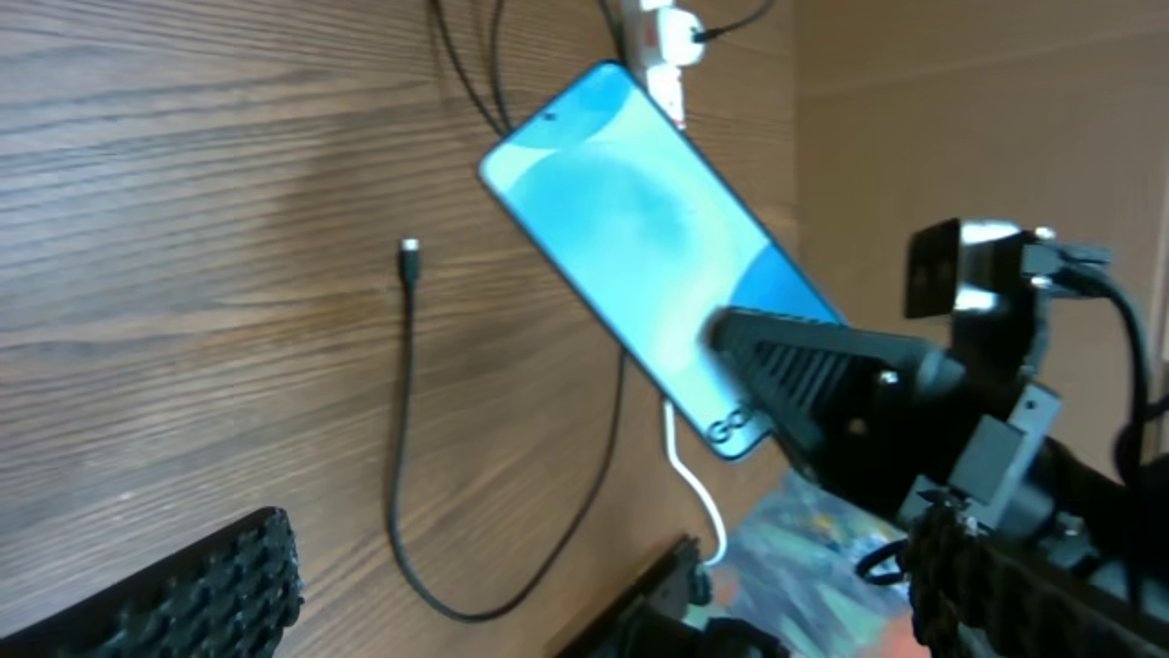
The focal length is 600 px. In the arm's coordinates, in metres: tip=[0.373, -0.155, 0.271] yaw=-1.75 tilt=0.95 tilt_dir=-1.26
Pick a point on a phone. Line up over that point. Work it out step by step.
Phone: pixel (618, 200)
Spot straight below the gripper: (112, 375)
Gap right in the picture ≈ 0.126 m
Gap up in the picture ≈ 0.078 m
Picture right, in the arm's axes = (cos(yaw), sin(yaw)) = (cos(-1.75), sin(-1.75)) = (-0.178, -0.984)
Picture up, in the arm's axes = (-sin(yaw), cos(yaw)) = (0.984, -0.178)
Move = gap right * picture right + gap up * picture up = 0.126 * (-0.178, -0.984) + 0.078 * (0.984, -0.178) = (0.054, -0.138) m
Target = tip + move = (0.373, -0.155) + (0.054, -0.138) = (0.427, -0.293) m
Length of the move = sqrt(0.054^2 + (-0.138)^2) = 0.148 m
Lined up to begin with (within 0.02 m)? 0.148 >= 0.02, so no
